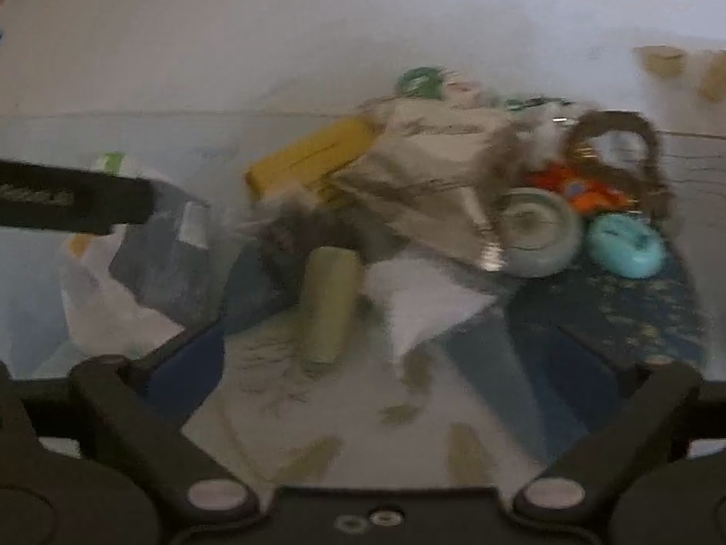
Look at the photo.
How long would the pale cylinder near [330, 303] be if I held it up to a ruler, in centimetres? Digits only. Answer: 5.4
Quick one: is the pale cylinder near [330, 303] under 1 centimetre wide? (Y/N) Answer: N
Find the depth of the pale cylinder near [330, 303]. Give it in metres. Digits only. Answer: 0.245
